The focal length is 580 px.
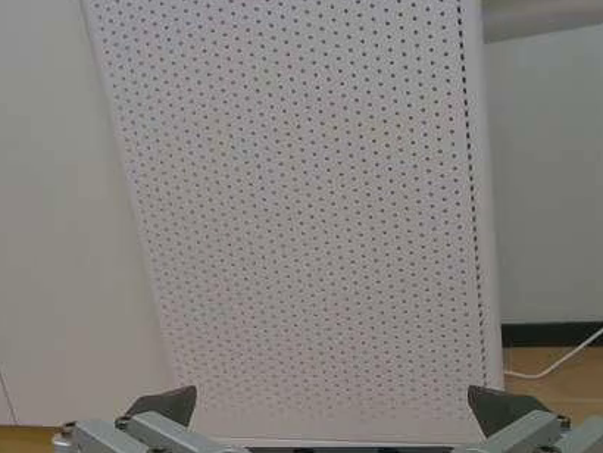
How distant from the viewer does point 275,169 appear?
84.9 centimetres

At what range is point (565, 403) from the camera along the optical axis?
43.36 inches

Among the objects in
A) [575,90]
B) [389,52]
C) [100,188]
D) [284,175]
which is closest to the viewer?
[389,52]

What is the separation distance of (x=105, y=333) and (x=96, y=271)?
12.2cm

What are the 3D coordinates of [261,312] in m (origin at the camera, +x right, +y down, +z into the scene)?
(-0.065, 0.137, 0.917)

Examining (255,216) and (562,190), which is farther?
(562,190)

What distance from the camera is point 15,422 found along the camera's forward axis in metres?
1.21

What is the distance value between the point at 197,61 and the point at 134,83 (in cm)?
11.0

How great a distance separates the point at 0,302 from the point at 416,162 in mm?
850

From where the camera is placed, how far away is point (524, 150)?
4.136ft

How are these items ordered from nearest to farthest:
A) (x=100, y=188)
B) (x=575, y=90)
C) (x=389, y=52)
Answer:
(x=389, y=52) → (x=100, y=188) → (x=575, y=90)

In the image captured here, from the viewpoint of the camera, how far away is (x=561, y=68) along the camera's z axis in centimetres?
120.0

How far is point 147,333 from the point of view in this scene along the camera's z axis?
104.7 centimetres

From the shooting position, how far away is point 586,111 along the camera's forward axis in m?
1.21

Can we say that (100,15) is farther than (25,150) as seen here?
No

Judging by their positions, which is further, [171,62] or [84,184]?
[84,184]

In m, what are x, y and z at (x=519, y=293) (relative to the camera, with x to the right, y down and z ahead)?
(0.507, 0.156, 1.340)

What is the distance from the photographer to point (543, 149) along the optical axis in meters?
1.25

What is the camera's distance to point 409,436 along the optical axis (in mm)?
900

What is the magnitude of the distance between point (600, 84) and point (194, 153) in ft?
2.77

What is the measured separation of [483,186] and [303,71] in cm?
28.7

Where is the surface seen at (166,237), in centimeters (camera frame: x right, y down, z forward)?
(-21.5, 1.8, 93.0)

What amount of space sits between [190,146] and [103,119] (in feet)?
0.61
